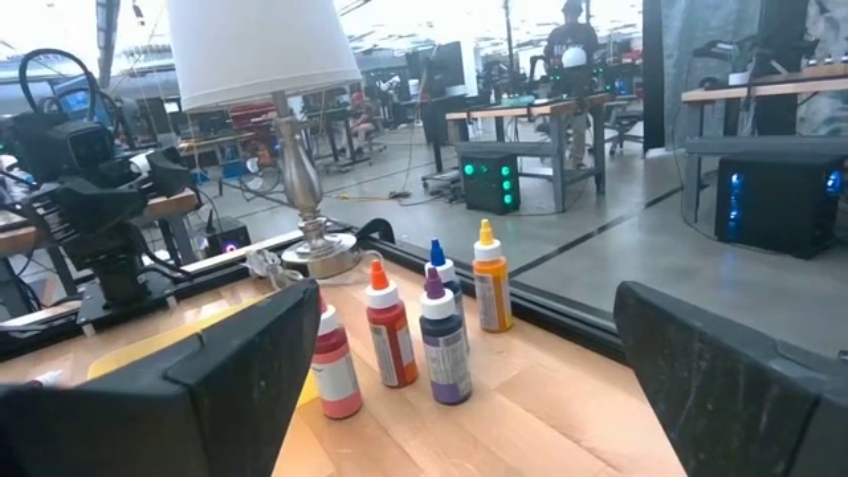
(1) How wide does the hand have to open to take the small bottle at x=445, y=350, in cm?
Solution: About 3.2 centimetres
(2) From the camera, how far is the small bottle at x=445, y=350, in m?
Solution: About 0.346 metres
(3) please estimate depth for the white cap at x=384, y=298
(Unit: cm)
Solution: About 36.9 centimetres
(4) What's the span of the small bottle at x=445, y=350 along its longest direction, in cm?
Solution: About 11.8 centimetres
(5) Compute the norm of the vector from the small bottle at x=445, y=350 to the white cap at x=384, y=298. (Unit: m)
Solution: About 0.068 metres
